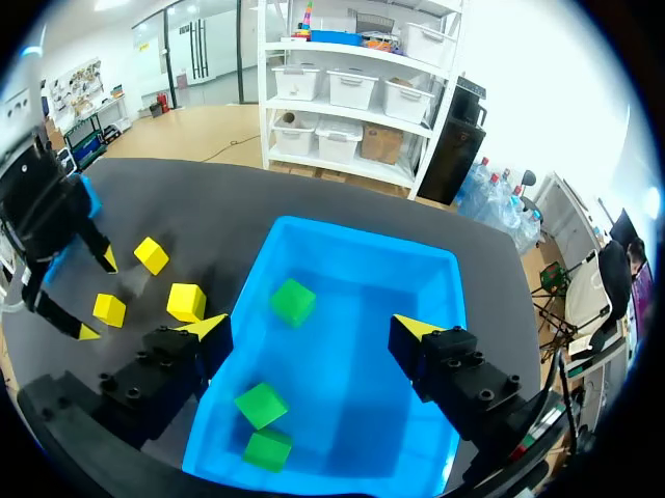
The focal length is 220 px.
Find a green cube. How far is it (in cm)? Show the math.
Pixel: (292, 303)
Edges: (280, 318), (304, 288)
Size in pixels = √((304 − 280)² + (318 − 288)²) = 38 px
True size ≈ 3.4 cm
Depth = focal length × true size ÷ size in pixels = 220 × 3.4 ÷ 38 = 19.7 cm
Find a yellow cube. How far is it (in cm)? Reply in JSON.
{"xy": [151, 254], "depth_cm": 20.2}
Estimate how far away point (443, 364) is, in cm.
5.9
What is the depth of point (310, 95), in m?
1.126
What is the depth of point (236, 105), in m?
2.585
